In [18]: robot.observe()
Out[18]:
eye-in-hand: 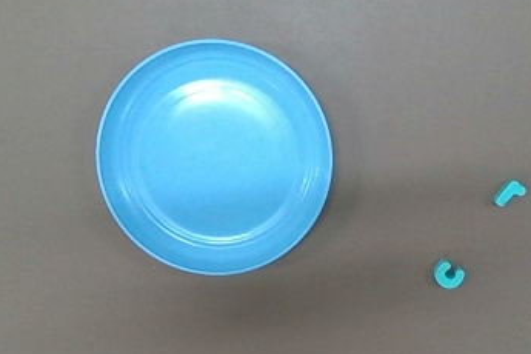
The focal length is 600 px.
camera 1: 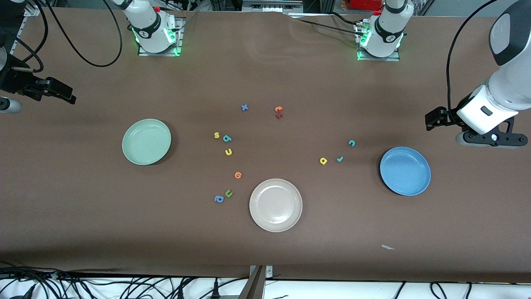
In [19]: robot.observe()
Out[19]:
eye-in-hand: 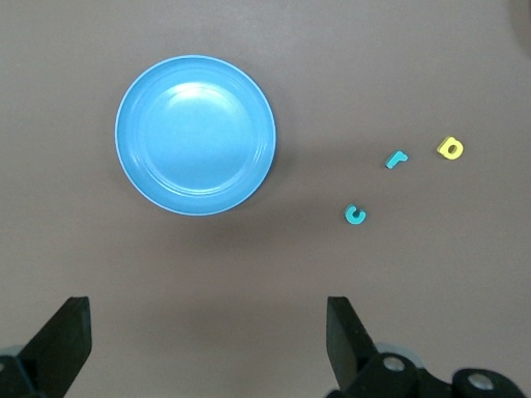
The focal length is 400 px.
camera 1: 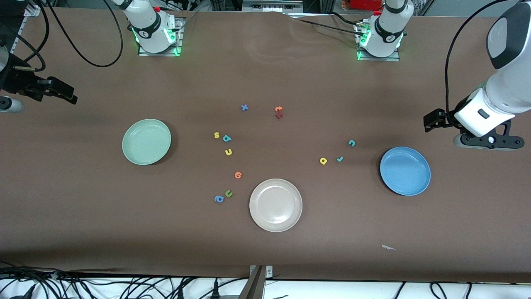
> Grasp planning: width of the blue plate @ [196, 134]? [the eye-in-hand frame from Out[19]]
19.8 cm
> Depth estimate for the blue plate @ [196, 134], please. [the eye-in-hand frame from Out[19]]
50.6 cm
